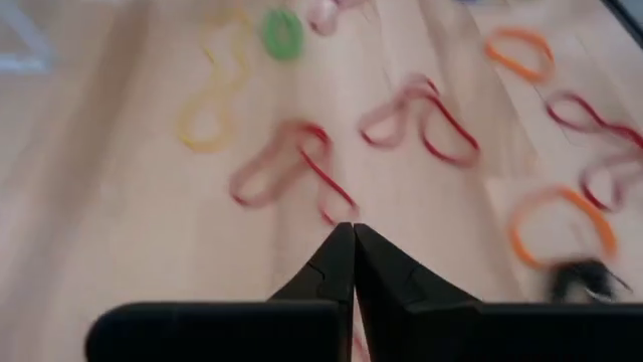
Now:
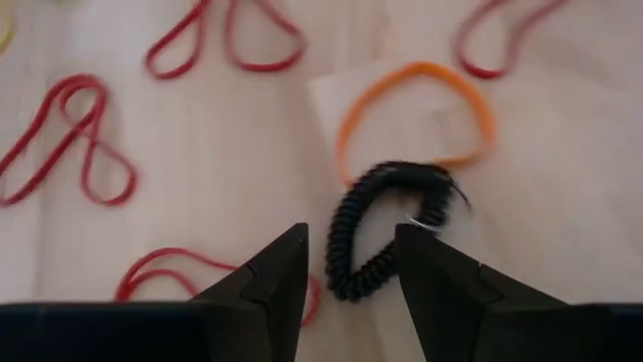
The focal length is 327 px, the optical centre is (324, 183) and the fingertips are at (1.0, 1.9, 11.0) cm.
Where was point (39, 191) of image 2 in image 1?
[275, 202]
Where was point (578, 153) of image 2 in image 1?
out of view
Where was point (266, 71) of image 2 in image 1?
[452, 163]
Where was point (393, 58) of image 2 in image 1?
[541, 180]
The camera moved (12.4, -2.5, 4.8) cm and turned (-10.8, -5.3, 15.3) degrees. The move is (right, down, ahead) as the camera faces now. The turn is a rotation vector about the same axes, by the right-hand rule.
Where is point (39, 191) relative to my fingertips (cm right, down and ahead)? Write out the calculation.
Same point in image 1: (275, 202)
Lens distortion: small
Corrected for the turn = (275, 202) rotated by (10.8, 5.3, -15.3) degrees = (304, 149)
Disparity in x = 304 - 39 = 265 px
Pixels from centre = 304 - 324 = -20 px
Depth = (focal length * move right - pixels from centre * move ahead) / disparity = (327 * 12.4 - (-20) * 4.8) / 265 = (4054.8 - (-96)) / 265 = 4150.8 / 265 = 15.7 cm
Right of the camera ≈ -13.9 cm
Down from the camera ≈ 0.4 cm
Offset = (right, down, depth) - fingertips = (-13.9, 0.4, 15.7) - (1.0, 1.9, 11.0) = (-14.9, -1.5, 4.7) cm
Between the fingers? no
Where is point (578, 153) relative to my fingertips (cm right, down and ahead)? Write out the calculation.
Same point in image 1: out of view, so can't triangulate
Estimated depth ≈ 12.2 cm
Right of the camera = (x - centre x) * depth / focal length = (578 - 324) * 12.2 / 327 = 9.5 cm
Down from the camera = (y - centre y) * depth / focal length = (153 - 183) * 12.2 / 327 = -1.1 cm
Offset = (right, down, depth) - fingertips = (9.5, -1.1, 12.2) - (1.0, 1.9, 11.0) = (8.5, -3.0, 1.2) cm
Between the fingers? no
